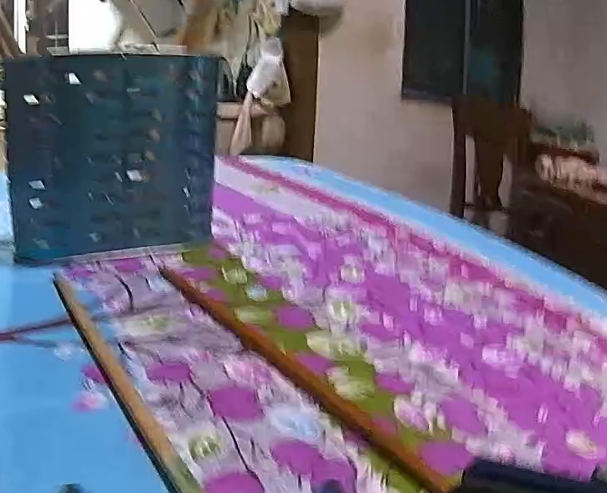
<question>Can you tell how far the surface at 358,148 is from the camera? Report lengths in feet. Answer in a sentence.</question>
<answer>By my estimate, the surface at 358,148 is 5.9 feet from the camera.</answer>
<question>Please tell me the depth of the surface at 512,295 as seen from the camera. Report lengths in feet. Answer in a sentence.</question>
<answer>Relative to the camera, the surface at 512,295 sits at a depth of 1.2 feet.</answer>
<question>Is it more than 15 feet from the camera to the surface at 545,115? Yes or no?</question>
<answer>no</answer>
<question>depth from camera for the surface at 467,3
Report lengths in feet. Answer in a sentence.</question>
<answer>The surface at 467,3 appears at a camera distance of 6.5 feet.</answer>
